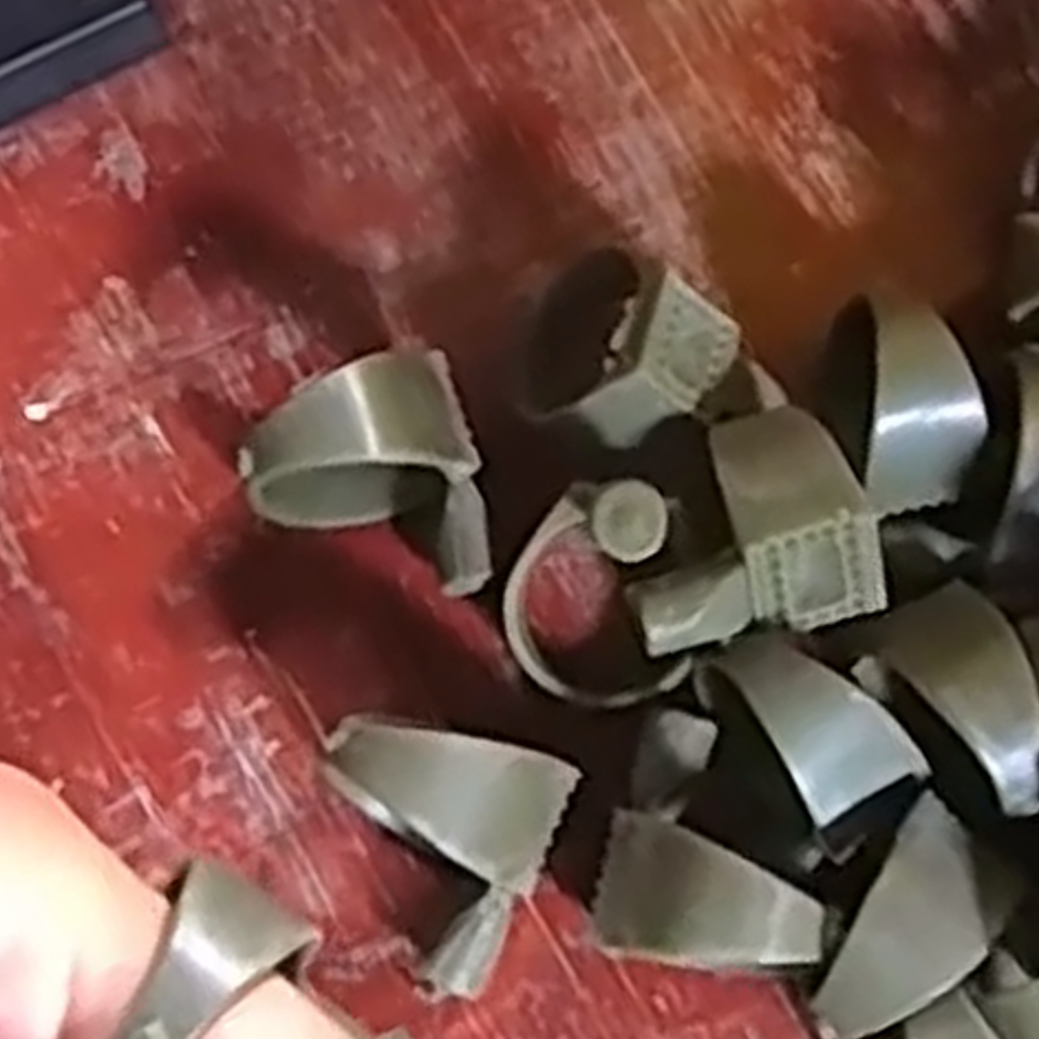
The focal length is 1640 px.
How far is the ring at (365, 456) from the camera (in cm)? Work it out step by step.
Edge pixels: (239, 470), (480, 470)
True span ≈ 2.9 cm
Apparent span = 480 - 239 = 241 px
Depth = focal length × true span / apparent span = 1640 × 2.9 / 241 = 19.7 cm
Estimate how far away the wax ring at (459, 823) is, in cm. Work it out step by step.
Edge pixels: (450, 730), (450, 999)
True span ≈ 3.0 cm
Apparent span = 999 - 730 = 269 px
Depth = focal length × true span / apparent span = 1640 × 3.0 / 269 = 18.3 cm
